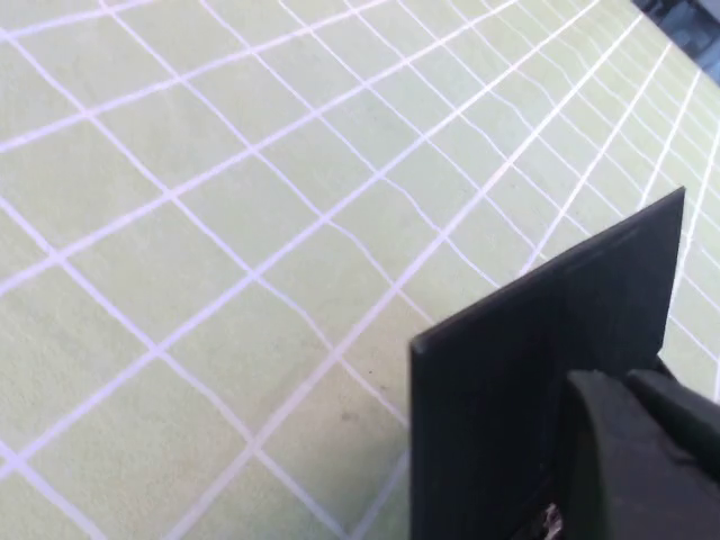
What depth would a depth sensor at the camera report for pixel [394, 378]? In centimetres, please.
23.9
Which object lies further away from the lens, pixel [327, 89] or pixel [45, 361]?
pixel [327, 89]
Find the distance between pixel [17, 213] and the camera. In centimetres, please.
19.8
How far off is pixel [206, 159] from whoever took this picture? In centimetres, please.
25.0
